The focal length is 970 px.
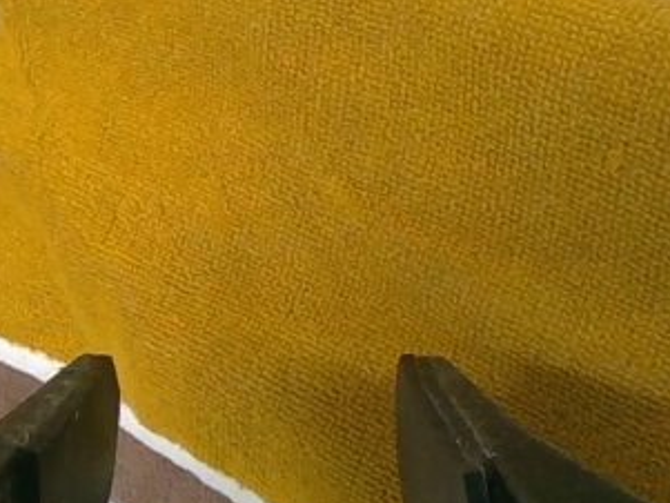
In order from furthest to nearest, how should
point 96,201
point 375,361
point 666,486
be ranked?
1. point 96,201
2. point 375,361
3. point 666,486

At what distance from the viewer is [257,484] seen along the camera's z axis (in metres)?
0.190

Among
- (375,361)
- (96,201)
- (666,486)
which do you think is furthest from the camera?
(96,201)

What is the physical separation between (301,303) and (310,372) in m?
0.013

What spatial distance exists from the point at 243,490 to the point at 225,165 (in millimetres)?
65

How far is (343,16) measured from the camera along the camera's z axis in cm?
17.0

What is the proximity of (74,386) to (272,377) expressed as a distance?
0.066 metres

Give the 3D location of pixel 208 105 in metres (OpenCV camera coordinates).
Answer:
(-0.025, -0.029, 0.190)

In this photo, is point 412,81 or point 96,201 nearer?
point 412,81

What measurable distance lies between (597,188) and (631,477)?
0.151 feet

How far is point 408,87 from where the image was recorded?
16.6cm

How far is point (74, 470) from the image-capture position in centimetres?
11.5

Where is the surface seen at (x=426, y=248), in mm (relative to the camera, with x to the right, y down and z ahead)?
(16, -1, 170)

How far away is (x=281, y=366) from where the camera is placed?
185 mm

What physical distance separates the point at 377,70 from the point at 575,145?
1.48 inches

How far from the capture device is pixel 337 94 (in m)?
0.174

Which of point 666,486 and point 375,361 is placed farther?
point 375,361

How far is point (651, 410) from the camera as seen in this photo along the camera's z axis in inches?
5.96

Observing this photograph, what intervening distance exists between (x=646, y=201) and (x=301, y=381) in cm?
7.2

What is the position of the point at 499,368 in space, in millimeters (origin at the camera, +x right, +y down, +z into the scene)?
(28, 20, 164)

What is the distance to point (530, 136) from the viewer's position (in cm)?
15.6

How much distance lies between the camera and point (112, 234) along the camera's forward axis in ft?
0.670
